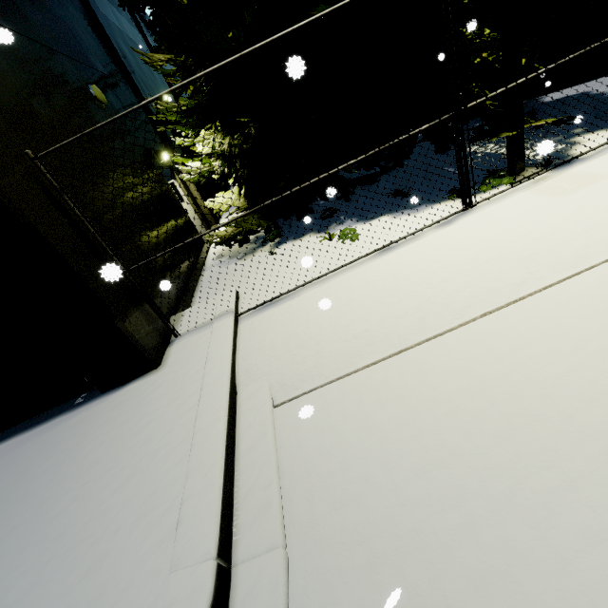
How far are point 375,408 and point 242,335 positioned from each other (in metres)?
2.35

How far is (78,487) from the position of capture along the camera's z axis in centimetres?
304

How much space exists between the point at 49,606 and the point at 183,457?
1.21m

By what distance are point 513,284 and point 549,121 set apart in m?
3.16

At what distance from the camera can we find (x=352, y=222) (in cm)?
646

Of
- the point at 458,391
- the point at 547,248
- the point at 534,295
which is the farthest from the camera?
the point at 547,248

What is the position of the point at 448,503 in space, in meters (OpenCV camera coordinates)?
(0.94, 1.29, 1.97)

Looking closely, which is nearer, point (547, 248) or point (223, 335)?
point (547, 248)

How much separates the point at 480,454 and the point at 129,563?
2.63 m

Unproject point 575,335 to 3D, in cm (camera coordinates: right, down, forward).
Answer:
(229, 27, 256)

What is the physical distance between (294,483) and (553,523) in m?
1.70

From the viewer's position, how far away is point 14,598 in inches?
92.1

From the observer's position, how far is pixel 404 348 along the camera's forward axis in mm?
3244

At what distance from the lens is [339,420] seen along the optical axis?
9.15ft

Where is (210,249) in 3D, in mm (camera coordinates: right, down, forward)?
(-2939, -1715, 9547)

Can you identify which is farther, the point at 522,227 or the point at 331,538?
the point at 522,227

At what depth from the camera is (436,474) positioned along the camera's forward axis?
213 cm

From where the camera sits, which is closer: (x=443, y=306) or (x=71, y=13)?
(x=443, y=306)

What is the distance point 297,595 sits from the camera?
1.89m

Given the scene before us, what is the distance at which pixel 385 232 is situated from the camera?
544 cm

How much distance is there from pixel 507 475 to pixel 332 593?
4.32ft

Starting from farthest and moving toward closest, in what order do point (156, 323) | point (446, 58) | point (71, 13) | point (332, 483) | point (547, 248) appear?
point (71, 13)
point (156, 323)
point (446, 58)
point (547, 248)
point (332, 483)

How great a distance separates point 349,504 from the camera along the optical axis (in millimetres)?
2197
